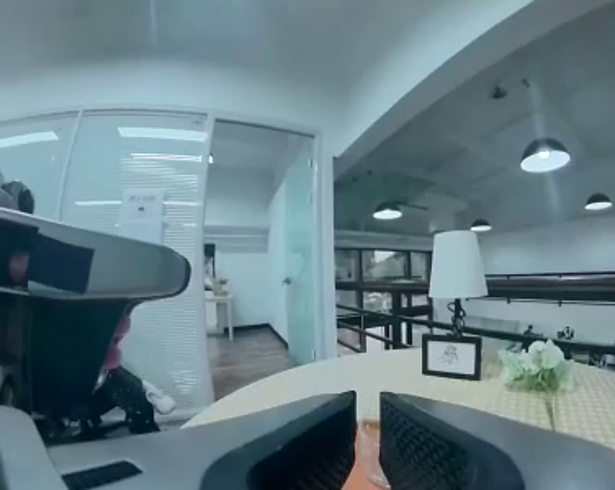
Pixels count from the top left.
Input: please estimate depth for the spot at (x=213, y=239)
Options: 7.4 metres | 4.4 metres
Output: 4.4 metres
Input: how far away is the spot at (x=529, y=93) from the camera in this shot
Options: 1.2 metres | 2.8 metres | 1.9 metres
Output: 1.9 metres
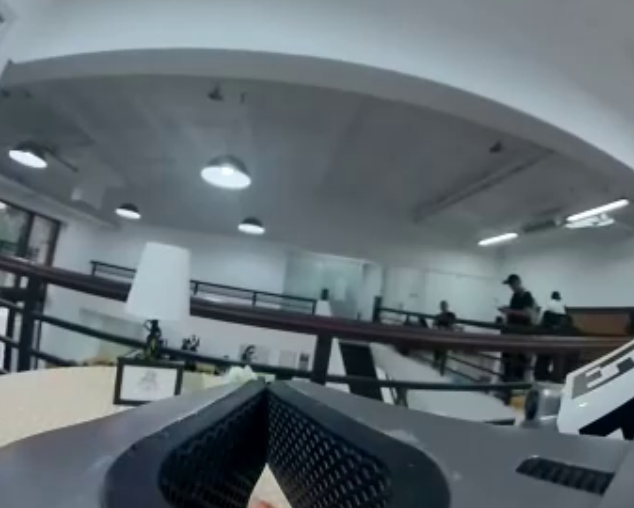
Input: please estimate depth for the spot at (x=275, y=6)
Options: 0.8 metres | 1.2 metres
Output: 1.2 metres
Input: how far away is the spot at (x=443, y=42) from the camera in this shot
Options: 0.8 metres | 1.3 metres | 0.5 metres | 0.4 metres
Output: 1.3 metres
